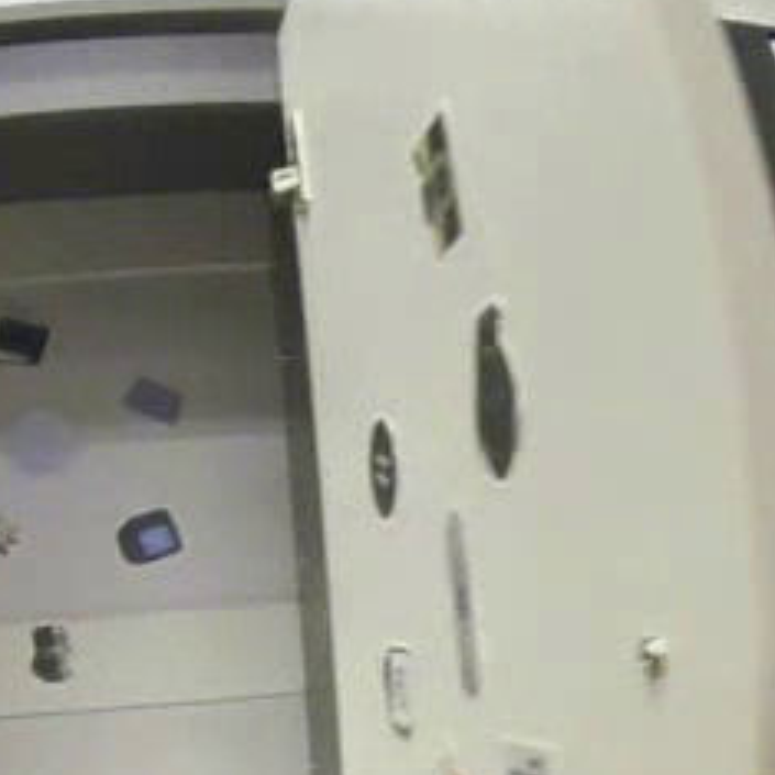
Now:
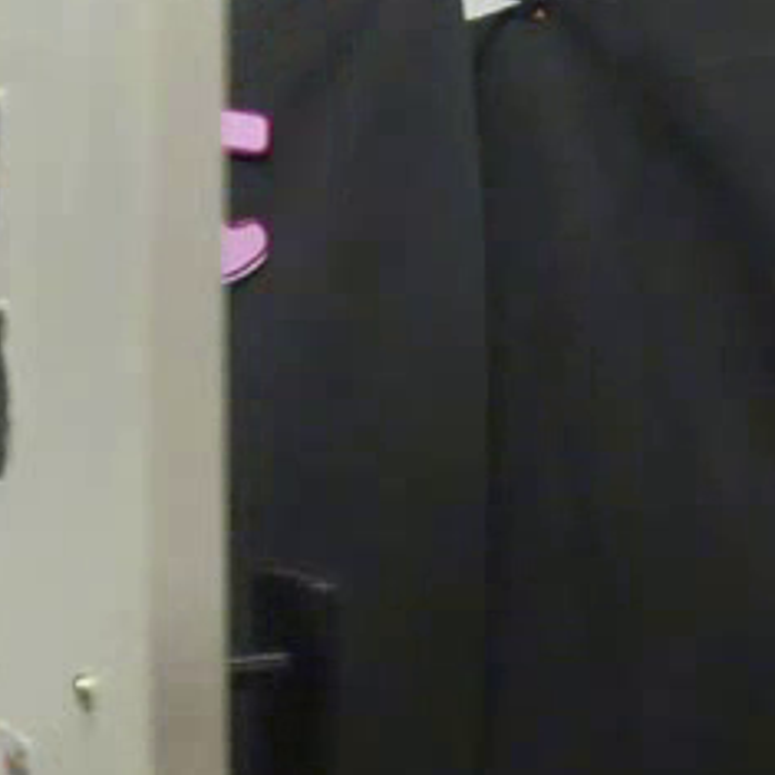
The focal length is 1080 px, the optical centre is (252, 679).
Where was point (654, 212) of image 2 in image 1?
out of view
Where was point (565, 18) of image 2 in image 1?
out of view
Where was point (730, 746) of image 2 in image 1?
out of view
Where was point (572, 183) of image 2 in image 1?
out of view
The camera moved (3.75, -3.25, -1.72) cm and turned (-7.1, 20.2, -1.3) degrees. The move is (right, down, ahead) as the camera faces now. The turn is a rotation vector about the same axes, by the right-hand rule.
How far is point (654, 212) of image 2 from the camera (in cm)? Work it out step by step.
In image 1: out of view, so can't triangulate
Depth by eye ≈ 94.0 cm
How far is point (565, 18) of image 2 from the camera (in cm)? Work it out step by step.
In image 1: out of view, so can't triangulate
Depth by eye ≈ 96.7 cm
